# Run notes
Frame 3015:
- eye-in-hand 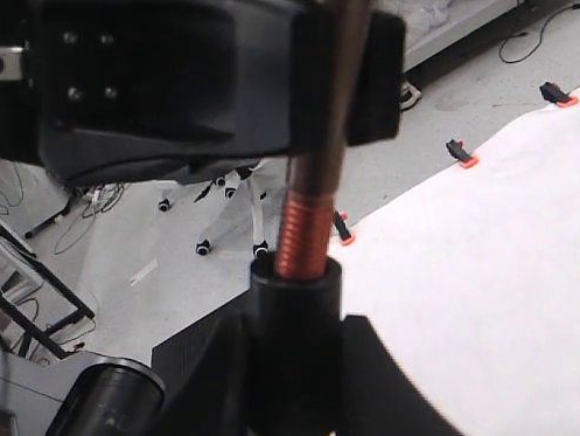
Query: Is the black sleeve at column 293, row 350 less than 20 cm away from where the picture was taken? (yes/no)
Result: Yes.
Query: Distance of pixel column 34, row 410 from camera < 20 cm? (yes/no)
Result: No.
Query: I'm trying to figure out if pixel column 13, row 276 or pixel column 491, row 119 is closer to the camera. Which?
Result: pixel column 491, row 119
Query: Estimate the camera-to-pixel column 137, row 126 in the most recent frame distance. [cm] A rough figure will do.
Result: 12
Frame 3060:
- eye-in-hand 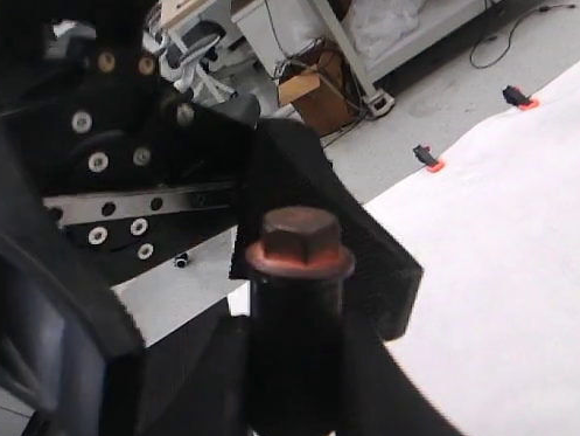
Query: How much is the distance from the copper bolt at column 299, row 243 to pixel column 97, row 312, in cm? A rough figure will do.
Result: 3
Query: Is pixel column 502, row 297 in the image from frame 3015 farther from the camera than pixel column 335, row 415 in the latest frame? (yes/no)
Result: Yes.
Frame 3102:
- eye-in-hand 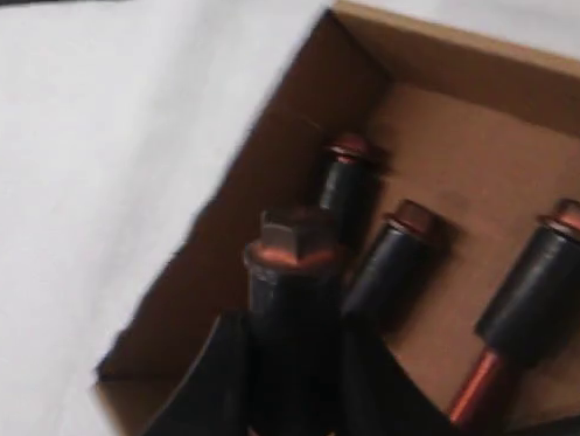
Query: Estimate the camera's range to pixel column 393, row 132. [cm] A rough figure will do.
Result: 21
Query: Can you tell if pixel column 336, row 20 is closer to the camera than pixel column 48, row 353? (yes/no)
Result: Yes.
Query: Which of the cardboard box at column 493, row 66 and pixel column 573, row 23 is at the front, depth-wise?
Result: cardboard box at column 493, row 66
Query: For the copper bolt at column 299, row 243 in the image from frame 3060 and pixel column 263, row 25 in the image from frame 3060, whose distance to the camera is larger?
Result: pixel column 263, row 25 in the image from frame 3060
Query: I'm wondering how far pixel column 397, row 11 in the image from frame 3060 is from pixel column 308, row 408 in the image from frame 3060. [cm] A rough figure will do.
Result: 250
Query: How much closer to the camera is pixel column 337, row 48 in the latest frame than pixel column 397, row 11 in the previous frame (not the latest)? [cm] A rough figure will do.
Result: 220
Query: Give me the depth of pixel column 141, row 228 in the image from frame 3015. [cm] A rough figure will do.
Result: 306
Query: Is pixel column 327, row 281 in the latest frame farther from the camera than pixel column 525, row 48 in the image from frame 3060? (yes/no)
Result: No.
